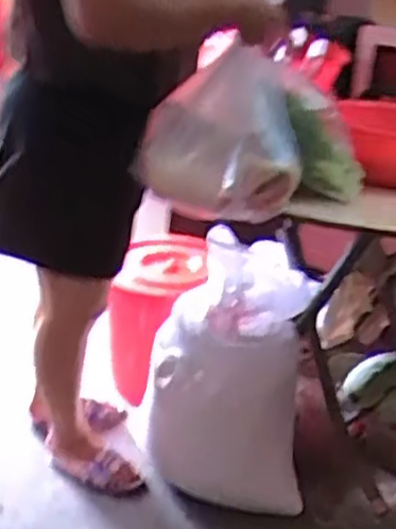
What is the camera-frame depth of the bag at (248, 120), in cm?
126.1
